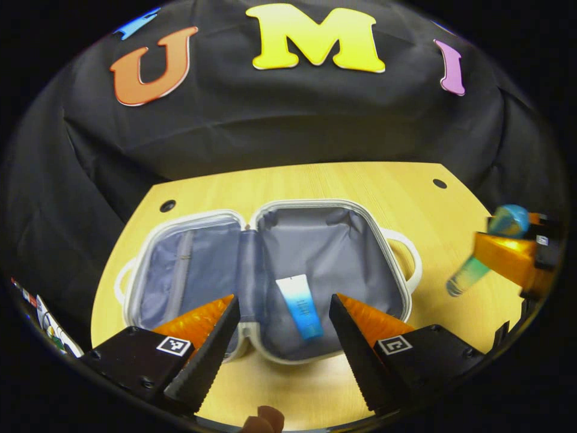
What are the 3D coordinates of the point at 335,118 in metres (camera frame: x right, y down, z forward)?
(0.123, -0.295, 0.441)

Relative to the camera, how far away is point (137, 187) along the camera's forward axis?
54.5 cm

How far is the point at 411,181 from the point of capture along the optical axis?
1.633 ft

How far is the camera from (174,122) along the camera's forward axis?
0.40m

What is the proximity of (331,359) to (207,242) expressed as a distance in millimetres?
292

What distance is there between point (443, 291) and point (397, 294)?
14.9cm

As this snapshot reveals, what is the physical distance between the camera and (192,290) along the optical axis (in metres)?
0.25

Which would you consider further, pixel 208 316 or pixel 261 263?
pixel 261 263

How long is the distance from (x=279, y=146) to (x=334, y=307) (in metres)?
0.48

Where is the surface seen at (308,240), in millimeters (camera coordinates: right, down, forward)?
(36, 48, 340)

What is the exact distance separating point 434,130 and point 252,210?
2.197 ft

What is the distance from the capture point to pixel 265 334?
212 millimetres

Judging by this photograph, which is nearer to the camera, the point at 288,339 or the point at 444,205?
the point at 288,339

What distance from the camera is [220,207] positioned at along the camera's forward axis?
17.75 inches

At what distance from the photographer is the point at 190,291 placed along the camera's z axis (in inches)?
9.82

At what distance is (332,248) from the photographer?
1.068 feet

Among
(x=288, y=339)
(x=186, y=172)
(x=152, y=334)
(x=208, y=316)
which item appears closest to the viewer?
(x=152, y=334)

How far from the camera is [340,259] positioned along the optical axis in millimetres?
308

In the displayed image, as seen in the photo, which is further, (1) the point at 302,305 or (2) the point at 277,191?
(2) the point at 277,191

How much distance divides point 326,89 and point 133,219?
667mm

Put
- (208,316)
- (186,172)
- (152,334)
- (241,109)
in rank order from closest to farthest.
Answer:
1. (152,334)
2. (208,316)
3. (241,109)
4. (186,172)

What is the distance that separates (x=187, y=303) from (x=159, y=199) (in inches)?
16.51

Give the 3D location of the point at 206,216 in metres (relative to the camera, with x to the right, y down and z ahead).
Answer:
(-0.151, 0.000, 0.331)
